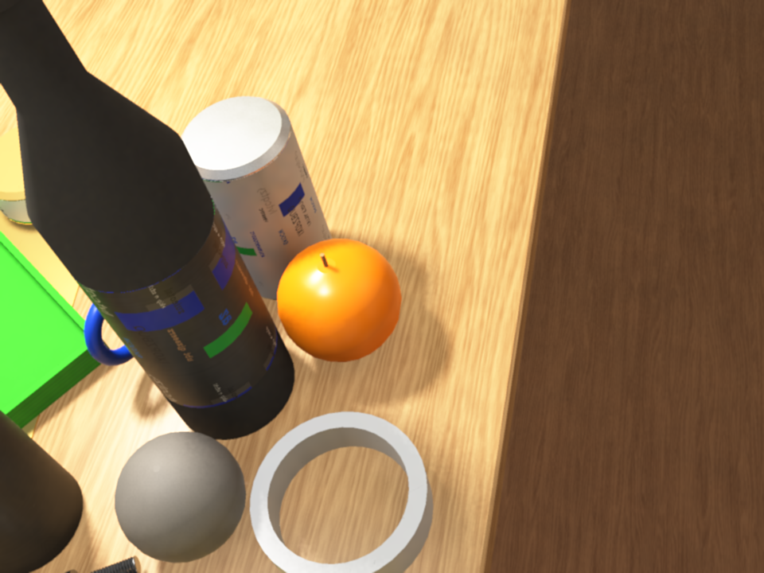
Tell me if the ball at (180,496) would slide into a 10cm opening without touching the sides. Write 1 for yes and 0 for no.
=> 1
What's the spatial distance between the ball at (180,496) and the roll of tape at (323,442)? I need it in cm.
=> 9cm
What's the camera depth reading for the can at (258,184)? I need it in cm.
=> 49cm
